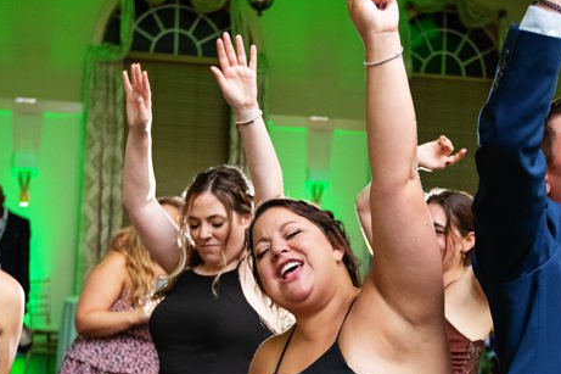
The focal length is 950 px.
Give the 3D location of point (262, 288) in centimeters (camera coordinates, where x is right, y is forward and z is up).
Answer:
(-4, 188, -20)

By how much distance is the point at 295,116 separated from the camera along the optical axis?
39.9 ft

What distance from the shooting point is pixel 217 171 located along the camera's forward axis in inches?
125

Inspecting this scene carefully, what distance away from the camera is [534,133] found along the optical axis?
1295mm

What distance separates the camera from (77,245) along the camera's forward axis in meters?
11.4

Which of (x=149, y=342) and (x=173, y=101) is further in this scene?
(x=173, y=101)

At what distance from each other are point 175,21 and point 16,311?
9.65 meters

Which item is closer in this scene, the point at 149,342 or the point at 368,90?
the point at 368,90

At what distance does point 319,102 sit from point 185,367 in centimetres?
938

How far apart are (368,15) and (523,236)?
0.43m

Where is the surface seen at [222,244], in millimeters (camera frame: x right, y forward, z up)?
(-186, 3045, -184)

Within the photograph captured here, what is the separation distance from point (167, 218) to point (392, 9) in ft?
5.25

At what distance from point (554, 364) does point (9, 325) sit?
5.35ft

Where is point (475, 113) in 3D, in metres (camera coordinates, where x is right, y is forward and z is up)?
(2.63, 12.81, 0.98)

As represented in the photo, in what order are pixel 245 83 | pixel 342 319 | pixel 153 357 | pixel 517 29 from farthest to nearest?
1. pixel 153 357
2. pixel 245 83
3. pixel 342 319
4. pixel 517 29

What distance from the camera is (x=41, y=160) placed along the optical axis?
38.2ft

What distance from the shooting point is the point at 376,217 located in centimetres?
152

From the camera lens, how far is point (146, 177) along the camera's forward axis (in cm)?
285

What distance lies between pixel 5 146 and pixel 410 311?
10.6 meters

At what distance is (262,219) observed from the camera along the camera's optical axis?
6.24ft

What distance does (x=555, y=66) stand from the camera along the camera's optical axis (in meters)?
1.30

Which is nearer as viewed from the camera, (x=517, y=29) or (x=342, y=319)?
(x=517, y=29)

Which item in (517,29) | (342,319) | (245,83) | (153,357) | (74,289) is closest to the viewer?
(517,29)
